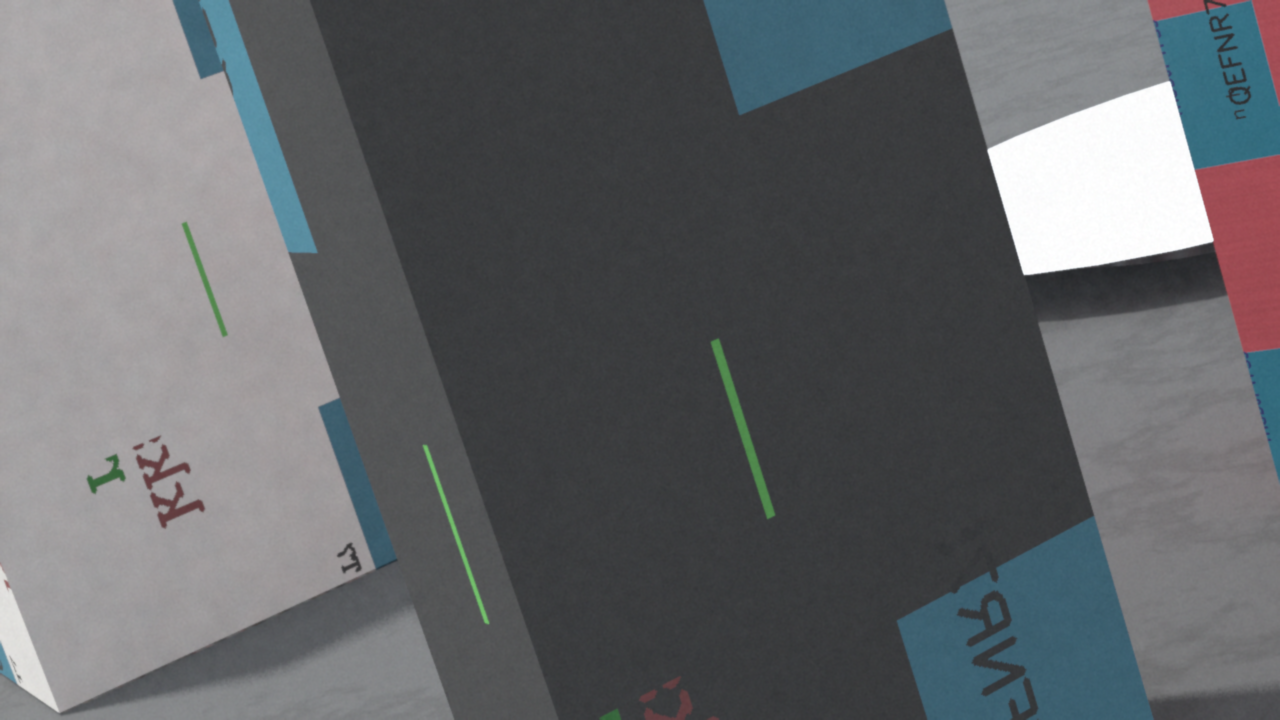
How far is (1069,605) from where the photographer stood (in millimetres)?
403

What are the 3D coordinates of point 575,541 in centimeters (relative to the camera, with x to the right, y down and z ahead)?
(-0.9, 2.5, 36.0)

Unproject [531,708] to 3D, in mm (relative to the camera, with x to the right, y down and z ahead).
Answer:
(-15, 49, 368)

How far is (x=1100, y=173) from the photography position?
0.83m

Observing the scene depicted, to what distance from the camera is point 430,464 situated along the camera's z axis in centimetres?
36.5

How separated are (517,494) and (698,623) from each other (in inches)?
1.38

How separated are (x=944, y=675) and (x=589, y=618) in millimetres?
62

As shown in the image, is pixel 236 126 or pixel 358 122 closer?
pixel 358 122

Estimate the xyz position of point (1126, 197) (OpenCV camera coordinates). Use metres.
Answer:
(0.148, -0.049, 0.788)

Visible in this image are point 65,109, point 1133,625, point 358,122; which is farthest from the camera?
point 65,109

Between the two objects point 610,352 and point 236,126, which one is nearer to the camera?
point 610,352

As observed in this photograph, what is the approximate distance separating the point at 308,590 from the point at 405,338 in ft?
1.02

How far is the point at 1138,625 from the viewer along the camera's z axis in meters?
0.47

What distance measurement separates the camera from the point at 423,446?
36.4 centimetres

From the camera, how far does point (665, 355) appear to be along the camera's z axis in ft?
1.20

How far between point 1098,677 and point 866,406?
0.06 meters

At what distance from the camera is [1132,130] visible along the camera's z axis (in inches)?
33.60

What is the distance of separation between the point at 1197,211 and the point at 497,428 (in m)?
0.43

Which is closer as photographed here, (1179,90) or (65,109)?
(1179,90)

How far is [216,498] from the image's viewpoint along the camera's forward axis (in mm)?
644

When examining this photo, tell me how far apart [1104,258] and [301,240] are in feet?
1.15

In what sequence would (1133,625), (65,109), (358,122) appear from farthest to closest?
(65,109) > (1133,625) > (358,122)

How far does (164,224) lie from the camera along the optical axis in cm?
63.4
